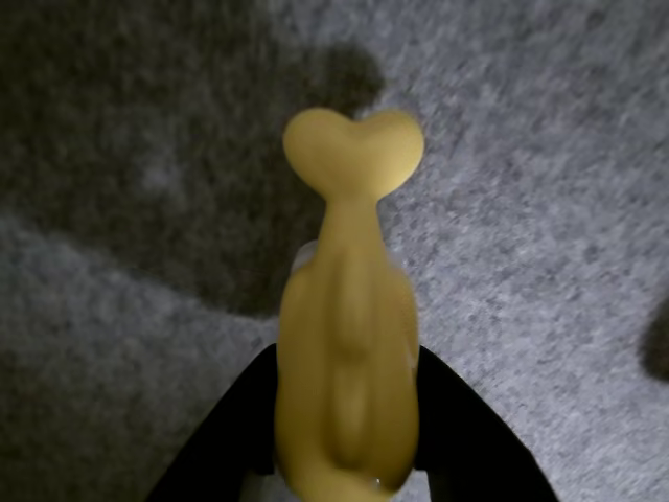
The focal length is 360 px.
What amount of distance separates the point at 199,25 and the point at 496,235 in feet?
0.429

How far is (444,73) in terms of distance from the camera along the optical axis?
0.398ft

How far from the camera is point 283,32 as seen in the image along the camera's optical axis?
115 mm

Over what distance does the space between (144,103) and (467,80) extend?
11.0 centimetres

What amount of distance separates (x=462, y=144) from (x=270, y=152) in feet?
0.229

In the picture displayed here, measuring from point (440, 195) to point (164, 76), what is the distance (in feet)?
0.347

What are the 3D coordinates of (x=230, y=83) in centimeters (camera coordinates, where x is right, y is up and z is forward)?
(-3.4, 5.8, 12.2)

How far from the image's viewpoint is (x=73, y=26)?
114 millimetres

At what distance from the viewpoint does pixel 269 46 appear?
117 mm

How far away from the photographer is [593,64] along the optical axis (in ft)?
0.395

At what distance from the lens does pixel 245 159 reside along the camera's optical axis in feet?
0.436

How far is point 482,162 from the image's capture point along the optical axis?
5.31 inches

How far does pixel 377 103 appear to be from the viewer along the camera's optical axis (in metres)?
0.125

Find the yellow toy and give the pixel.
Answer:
(347, 346)

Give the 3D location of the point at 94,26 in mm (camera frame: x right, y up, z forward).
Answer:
(-76, 73, 114)
